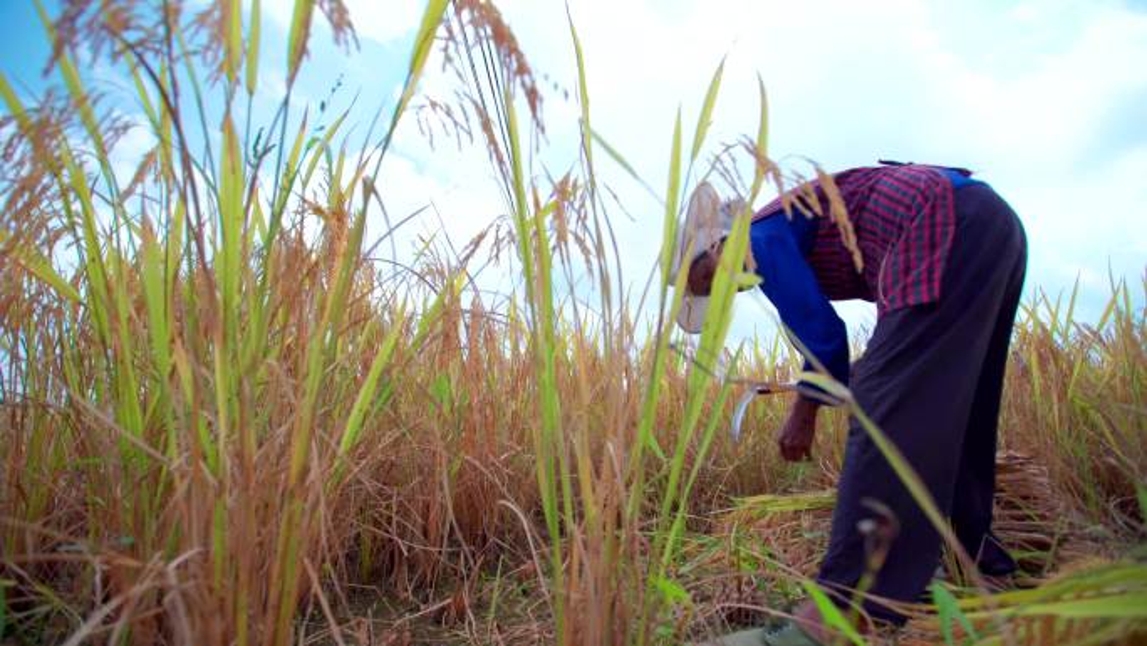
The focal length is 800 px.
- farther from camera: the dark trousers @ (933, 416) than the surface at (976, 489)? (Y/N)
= N
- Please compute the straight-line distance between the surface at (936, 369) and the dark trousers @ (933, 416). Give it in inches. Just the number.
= 4.1
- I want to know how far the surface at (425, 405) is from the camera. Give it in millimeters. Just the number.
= 2217
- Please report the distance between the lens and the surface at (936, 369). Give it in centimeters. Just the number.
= 173.9
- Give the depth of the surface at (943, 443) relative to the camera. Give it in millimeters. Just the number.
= 1716
